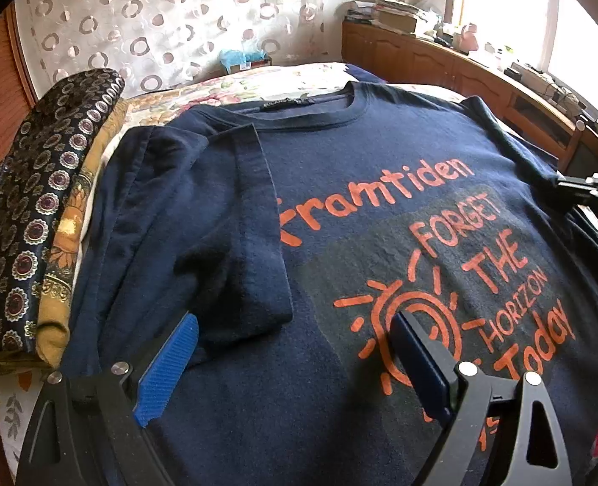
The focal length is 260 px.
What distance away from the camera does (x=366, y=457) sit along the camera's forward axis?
0.074 meters

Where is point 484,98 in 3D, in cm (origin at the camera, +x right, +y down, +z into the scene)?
(93.6, -72.8, 91.7)

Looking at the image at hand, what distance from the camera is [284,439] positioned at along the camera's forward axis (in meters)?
0.080

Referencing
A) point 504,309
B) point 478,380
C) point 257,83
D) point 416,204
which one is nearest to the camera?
point 478,380

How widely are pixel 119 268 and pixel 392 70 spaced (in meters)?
1.868

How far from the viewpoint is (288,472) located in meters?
0.071

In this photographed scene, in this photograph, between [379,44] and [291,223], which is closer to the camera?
[291,223]

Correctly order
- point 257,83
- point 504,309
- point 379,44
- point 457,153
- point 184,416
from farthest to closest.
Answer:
point 379,44
point 257,83
point 457,153
point 504,309
point 184,416

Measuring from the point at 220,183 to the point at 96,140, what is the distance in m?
0.110

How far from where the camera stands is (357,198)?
16.0 cm

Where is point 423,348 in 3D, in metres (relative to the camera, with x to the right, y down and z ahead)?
(0.044, 0.037, 0.079)

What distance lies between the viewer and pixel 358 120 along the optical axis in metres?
0.223

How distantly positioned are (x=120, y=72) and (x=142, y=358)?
6.351 feet

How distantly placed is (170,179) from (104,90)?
0.447ft

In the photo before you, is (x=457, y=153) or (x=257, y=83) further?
(x=257, y=83)

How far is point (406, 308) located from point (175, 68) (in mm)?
1916

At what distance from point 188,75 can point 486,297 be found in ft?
6.368

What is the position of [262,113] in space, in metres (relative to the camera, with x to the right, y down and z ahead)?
(-0.034, -0.125, 0.230)

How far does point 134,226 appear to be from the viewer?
132 mm

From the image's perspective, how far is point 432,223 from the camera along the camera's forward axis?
0.149 m

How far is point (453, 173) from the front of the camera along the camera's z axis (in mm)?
183

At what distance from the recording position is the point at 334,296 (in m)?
0.121

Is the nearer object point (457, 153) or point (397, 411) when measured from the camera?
point (397, 411)
